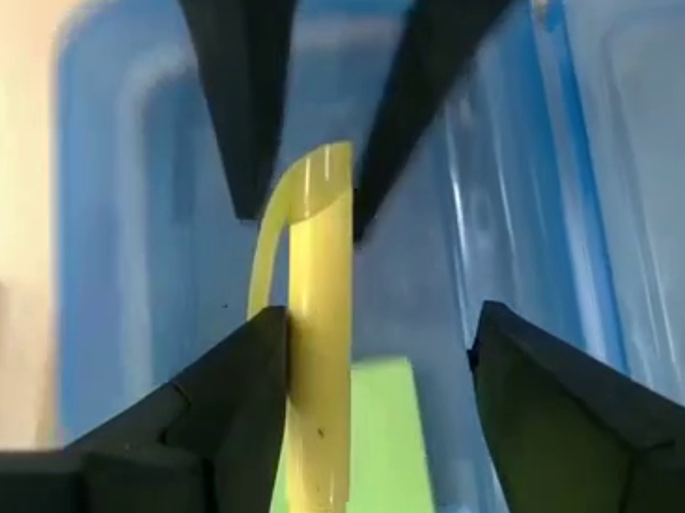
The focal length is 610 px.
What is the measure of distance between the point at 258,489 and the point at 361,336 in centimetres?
11.1

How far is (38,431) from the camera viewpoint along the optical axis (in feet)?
0.648

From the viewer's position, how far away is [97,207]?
18.6 centimetres

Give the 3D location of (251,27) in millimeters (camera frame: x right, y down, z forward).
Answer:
(-16, -40, 103)

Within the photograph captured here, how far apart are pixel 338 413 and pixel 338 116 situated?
0.407ft

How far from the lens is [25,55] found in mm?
218

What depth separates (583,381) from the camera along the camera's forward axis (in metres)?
0.077

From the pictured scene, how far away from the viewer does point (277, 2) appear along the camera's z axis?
0.375 ft

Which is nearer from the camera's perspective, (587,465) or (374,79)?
(587,465)

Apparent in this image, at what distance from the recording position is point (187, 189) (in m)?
0.204

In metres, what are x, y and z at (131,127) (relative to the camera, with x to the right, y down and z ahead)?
(-0.072, -0.044, 0.202)

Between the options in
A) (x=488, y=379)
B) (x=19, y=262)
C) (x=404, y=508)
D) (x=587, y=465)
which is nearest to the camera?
(x=587, y=465)

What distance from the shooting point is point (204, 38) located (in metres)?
0.105

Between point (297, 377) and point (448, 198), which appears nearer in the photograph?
point (297, 377)

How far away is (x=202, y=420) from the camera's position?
0.065 metres

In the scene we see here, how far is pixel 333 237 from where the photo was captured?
10.2 centimetres

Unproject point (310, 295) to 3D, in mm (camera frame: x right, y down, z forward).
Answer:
(-5, 6, 102)

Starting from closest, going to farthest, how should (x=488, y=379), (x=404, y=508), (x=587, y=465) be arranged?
(x=587, y=465) < (x=488, y=379) < (x=404, y=508)

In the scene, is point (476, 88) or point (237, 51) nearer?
point (237, 51)

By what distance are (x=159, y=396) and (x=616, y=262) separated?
0.160m

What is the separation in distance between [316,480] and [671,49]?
0.586 feet
